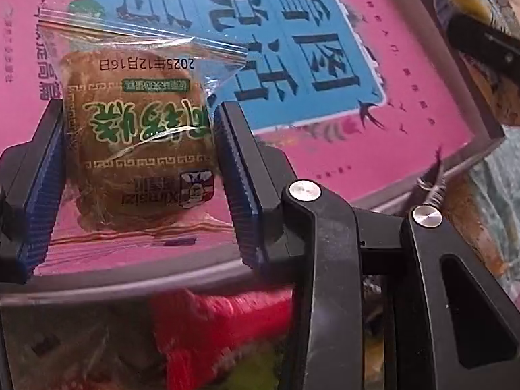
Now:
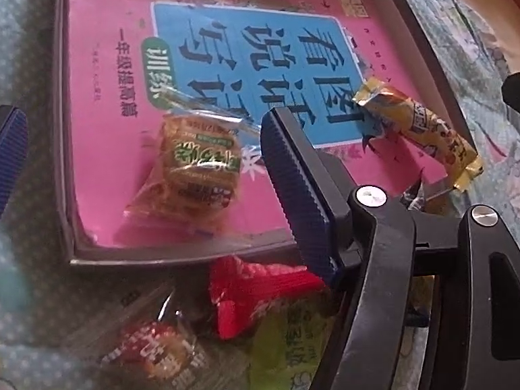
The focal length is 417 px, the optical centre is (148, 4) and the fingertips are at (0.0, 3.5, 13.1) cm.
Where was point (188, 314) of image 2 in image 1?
[132, 360]
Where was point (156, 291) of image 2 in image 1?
[83, 336]
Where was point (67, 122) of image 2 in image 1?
out of view
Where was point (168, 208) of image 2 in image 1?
[99, 216]
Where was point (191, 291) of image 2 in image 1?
[137, 326]
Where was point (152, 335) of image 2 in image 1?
out of view
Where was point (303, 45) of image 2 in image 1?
out of view
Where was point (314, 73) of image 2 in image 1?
[293, 31]
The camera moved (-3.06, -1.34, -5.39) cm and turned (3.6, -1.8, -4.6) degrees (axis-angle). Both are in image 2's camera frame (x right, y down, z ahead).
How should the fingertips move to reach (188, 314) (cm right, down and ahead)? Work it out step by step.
Same point in image 1: (132, 360)
Lens distortion: too large to triangulate
Estimated depth ≈ 14.9 cm
Right of the camera ≈ 1.8 cm
Down from the camera ≈ 13.9 cm
Offset = (right, down, depth) - fingertips = (1.8, 13.9, 14.9) - (0.0, 3.5, 13.1) = (1.8, 10.4, 1.8) cm
Between the fingers? no
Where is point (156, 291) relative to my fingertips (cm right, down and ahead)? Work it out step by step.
Same point in image 1: (83, 336)
Lens distortion: too large to triangulate
Estimated depth ≈ 15.2 cm
Right of the camera ≈ 0.4 cm
Down from the camera ≈ 12.6 cm
Offset = (right, down, depth) - fingertips = (0.4, 12.6, 15.2) - (0.0, 3.5, 13.1) = (0.4, 9.1, 2.1) cm
Between the fingers? no
